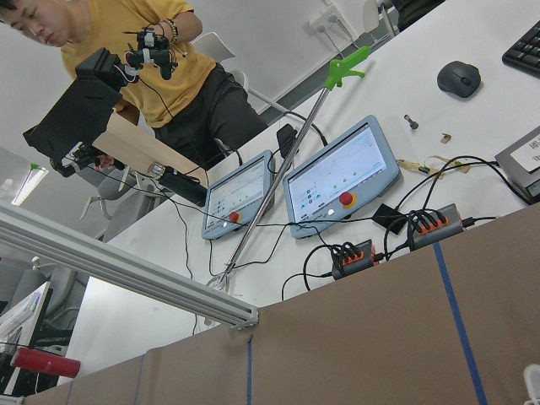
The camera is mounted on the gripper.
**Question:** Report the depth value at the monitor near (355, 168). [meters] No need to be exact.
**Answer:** 0.90

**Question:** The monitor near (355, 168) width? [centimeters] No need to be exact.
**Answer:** 29

